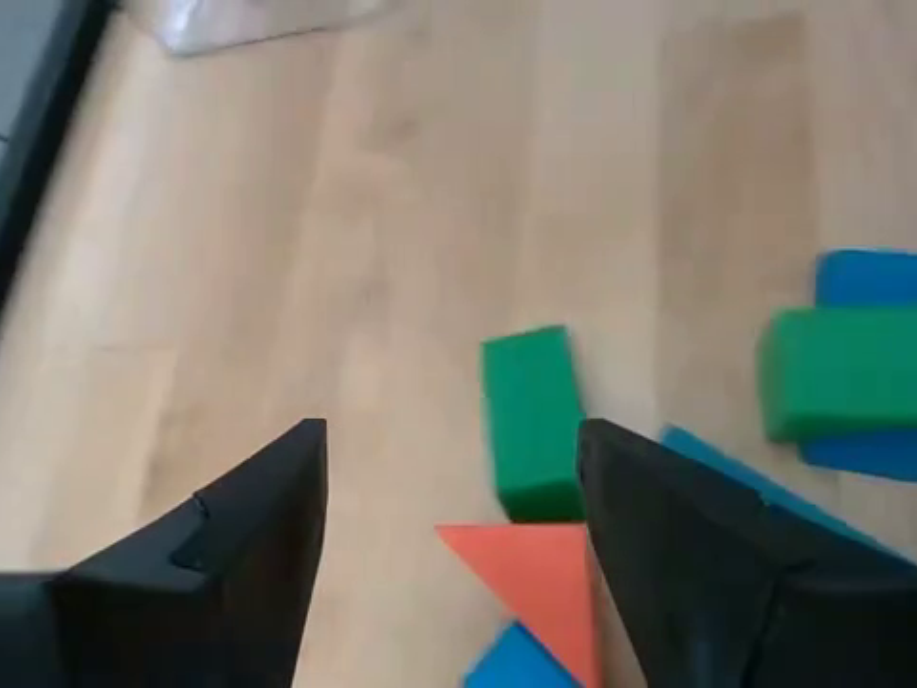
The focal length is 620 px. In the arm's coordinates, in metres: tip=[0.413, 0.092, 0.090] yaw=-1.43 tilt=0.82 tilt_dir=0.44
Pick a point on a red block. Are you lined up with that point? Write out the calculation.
Red block: at (530, 562)
Spot straight below the gripper: (507, 518)
Offset right in the image: about 0.005 m
Offset up in the image: about -0.011 m
Image right, in the arm's axes = (cos(yaw), sin(yaw)) = (cos(-1.43), sin(-1.43)) = (0.140, -0.990)
Image up, in the arm's axes = (-sin(yaw), cos(yaw)) = (0.990, 0.140)
Move = offset right * image right + offset up * image up = 0.005 * (0.140, -0.990) + (-0.011) * (0.990, 0.140) = (-0.010, -0.006) m
New position = tip + move = (0.413, 0.092) + (-0.010, -0.006) = (0.403, 0.086) m
Distance to move = sqrt((-0.010)^2 + (-0.006)^2) = 0.012 m
Lined up (within 0.02 m)? 0.012 < 0.02, so yes
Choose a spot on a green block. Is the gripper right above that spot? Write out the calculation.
Green block: at (528, 421)
Spot straight below the gripper: (507, 518)
Offset right in the image: about 0.006 m
Offset up in the image: about 0.030 m
Image right, in the arm's axes = (cos(yaw), sin(yaw)) = (cos(-1.43), sin(-1.43)) = (0.140, -0.990)
Image up, in the arm's axes = (-sin(yaw), cos(yaw)) = (0.990, 0.140)
Move = offset right * image right + offset up * image up = 0.006 * (0.140, -0.990) + 0.030 * (0.990, 0.140) = (0.031, -0.002) m
New position = tip + move = (0.413, 0.092) + (0.031, -0.002) = (0.444, 0.090) m
Distance to move = sqrt(0.031^2 + (-0.002)^2) = 0.031 m
Lined up (within 0.02 m)? 0.031 >= 0.02, so no
